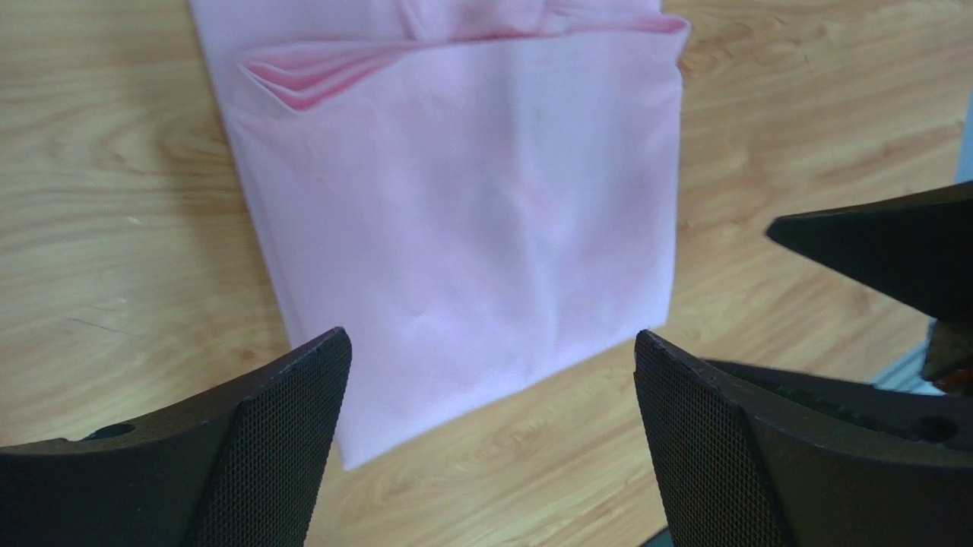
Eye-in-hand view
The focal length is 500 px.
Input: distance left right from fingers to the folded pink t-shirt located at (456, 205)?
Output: left 1.9 centimeters
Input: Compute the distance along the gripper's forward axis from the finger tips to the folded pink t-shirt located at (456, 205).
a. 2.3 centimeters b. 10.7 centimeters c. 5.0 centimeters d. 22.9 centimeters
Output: b
